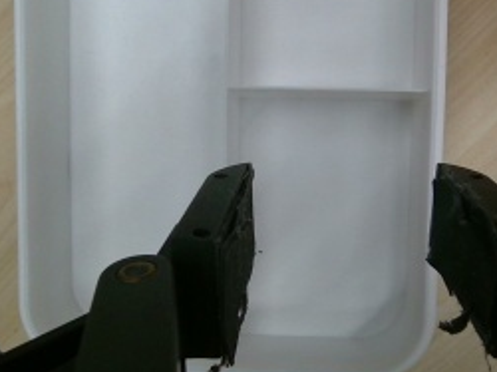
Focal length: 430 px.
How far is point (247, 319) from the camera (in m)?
0.190
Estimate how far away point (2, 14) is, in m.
0.187
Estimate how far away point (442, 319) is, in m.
0.188
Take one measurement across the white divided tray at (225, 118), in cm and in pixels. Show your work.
Real span ≈ 15.6 cm
Opposite edges: (18, 161), (436, 161)
Span in pixels = 436 − 18 = 418 px
